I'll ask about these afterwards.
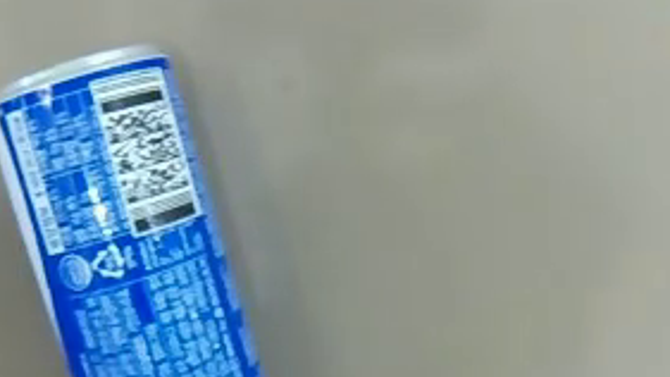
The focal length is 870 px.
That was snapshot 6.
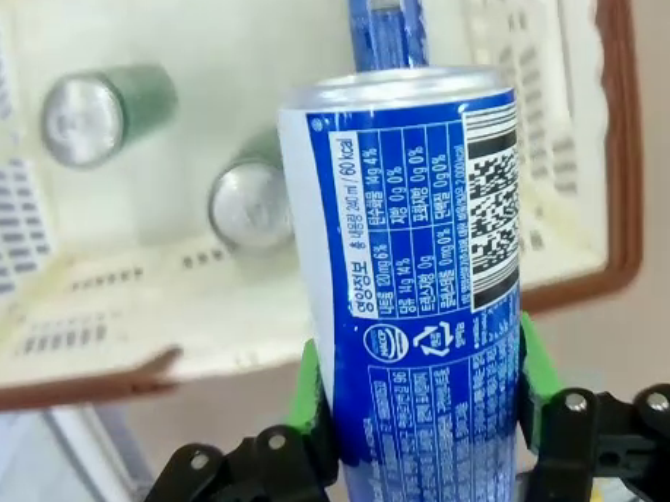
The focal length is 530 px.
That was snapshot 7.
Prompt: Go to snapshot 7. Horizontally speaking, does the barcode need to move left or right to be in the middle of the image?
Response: left

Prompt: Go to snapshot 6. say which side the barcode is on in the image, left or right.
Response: left

